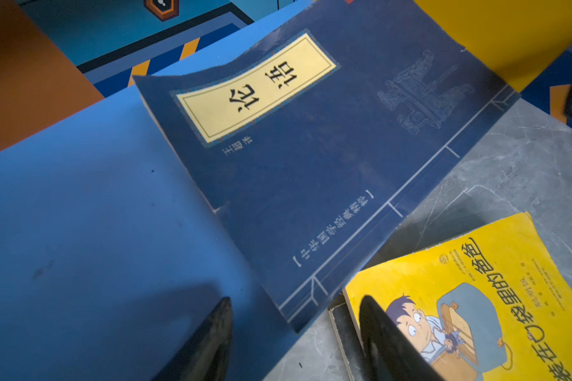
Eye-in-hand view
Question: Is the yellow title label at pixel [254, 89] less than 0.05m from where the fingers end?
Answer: no

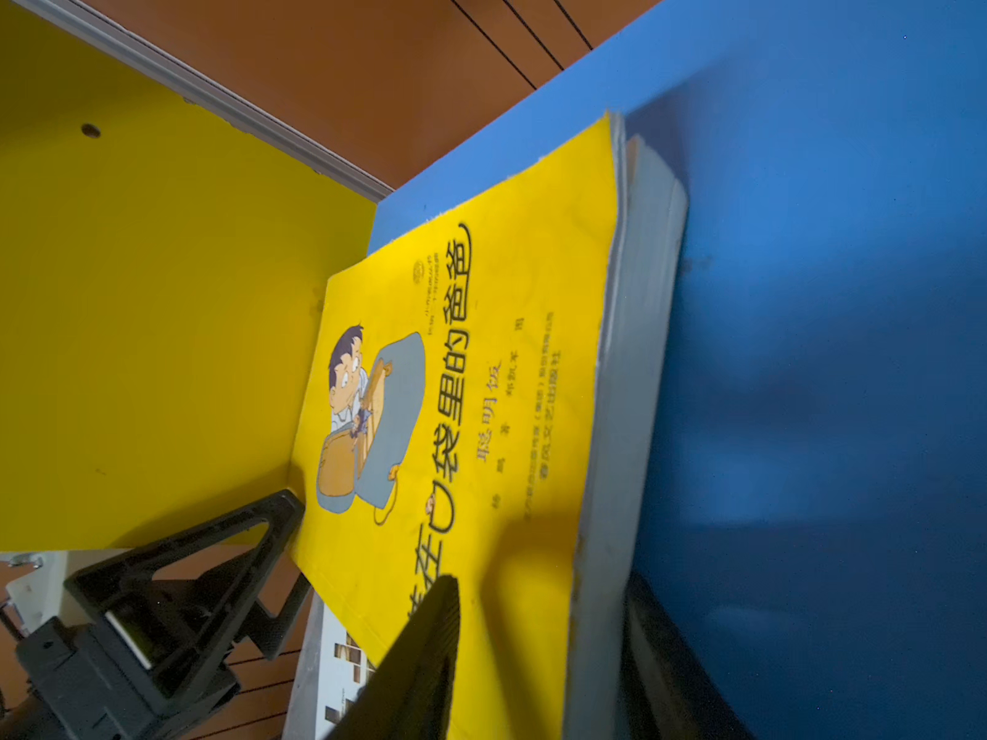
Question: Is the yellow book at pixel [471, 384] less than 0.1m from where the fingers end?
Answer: yes

